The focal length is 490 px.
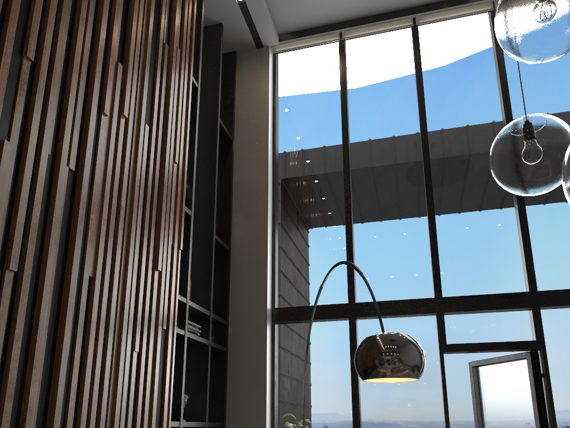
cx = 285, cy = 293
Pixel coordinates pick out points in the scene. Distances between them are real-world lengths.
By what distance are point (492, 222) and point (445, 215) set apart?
18.5 inches

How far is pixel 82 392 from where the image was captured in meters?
2.55

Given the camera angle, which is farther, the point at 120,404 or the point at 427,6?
the point at 427,6

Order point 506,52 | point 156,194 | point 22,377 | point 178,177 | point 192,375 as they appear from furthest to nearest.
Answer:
point 192,375 > point 178,177 > point 156,194 > point 22,377 > point 506,52

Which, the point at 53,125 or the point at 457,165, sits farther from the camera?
the point at 457,165

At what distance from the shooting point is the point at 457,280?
4898mm

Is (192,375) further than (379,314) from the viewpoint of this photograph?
Yes

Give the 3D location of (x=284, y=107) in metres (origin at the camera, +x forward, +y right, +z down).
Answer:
(5.96, 0.00, -2.27)

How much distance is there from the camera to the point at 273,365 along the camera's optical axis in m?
5.05

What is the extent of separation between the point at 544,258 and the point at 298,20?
390 cm

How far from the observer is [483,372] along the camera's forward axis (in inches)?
201

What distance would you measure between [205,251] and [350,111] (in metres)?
2.46

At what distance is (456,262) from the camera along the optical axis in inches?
195

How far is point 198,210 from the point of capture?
16.4ft

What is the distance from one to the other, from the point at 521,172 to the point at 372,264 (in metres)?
3.77

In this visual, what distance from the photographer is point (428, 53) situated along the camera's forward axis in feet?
18.5

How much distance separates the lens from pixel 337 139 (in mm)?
5662

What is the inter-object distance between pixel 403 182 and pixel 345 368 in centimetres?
212

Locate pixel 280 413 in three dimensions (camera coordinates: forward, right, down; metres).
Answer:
(5.01, -0.05, 1.24)

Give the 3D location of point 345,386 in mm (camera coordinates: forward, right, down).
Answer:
(4913, 609, 937)

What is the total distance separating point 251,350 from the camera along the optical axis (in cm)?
498

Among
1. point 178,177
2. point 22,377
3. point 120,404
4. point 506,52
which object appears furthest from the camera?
point 178,177

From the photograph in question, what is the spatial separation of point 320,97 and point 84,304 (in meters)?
4.32
